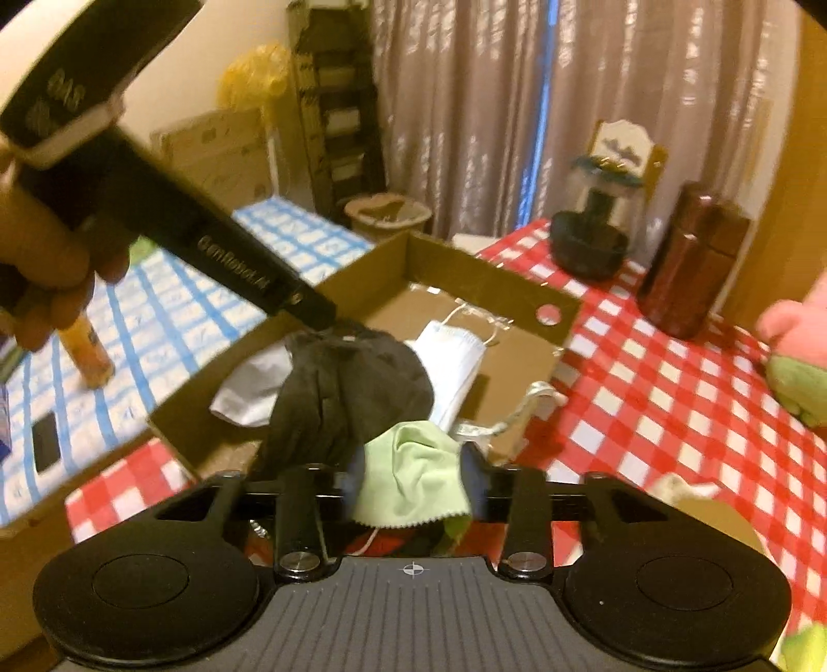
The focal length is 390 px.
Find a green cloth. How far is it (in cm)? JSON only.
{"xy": [412, 484], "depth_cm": 21.6}
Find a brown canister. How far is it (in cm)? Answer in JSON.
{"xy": [696, 255], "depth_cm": 36.5}
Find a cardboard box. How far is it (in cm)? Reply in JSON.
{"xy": [383, 290], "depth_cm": 42.6}
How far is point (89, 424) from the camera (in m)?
0.58
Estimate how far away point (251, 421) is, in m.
0.28
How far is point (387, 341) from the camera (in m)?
0.30
